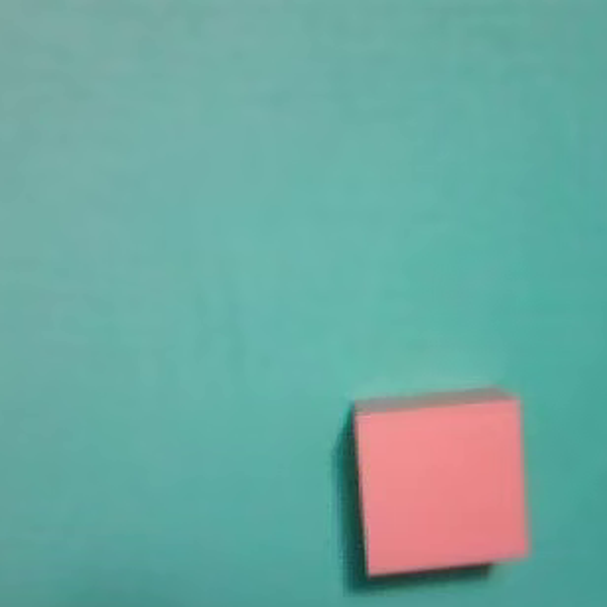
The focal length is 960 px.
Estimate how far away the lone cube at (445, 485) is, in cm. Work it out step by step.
Physical span ~ 3.3 cm
Edges: (353, 490), (524, 481)
Apparent span = sqrt((524 - 353)**2 + (490 - 481)**2) = 171 px
Depth = focal length * physical span / apparent span = 960 * 3.3 / 171 = 18.5 cm
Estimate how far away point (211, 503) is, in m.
0.207
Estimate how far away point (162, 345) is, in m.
0.203
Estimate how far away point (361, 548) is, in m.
0.211
